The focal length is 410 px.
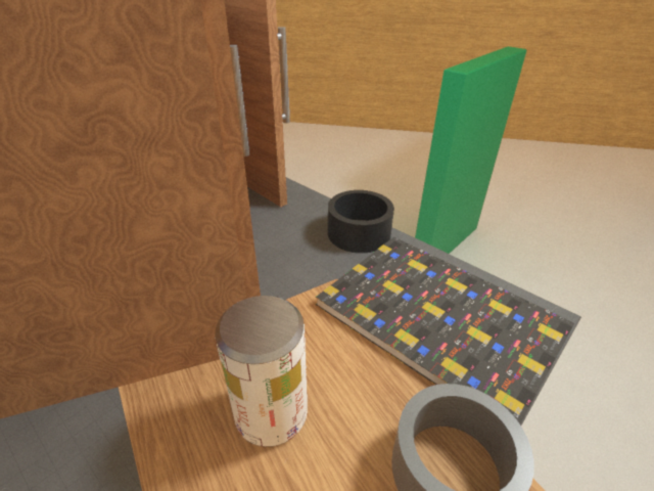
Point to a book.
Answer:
(449, 323)

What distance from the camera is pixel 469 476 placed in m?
0.332

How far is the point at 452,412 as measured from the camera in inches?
13.85

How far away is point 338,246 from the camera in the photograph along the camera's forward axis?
57.4 cm

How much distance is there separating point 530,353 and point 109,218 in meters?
0.407

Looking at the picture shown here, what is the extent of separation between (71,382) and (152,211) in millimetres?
195

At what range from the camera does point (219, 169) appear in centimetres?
30.2

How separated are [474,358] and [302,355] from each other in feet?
0.646

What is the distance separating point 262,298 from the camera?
0.322 meters

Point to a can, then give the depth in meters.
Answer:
(265,368), 0.282 meters

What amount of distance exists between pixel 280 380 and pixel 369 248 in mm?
298

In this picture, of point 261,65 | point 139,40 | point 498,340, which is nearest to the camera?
point 139,40

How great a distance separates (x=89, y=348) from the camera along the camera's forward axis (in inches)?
14.02

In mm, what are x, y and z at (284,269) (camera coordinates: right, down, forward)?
(-56, 32, 537)

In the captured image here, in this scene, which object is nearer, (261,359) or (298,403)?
(261,359)

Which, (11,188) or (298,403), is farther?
(298,403)

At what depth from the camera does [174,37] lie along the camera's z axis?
244mm

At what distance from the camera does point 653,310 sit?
1.684 meters

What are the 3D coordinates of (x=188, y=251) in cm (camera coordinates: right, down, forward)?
(-11.4, 0.5, 33.4)
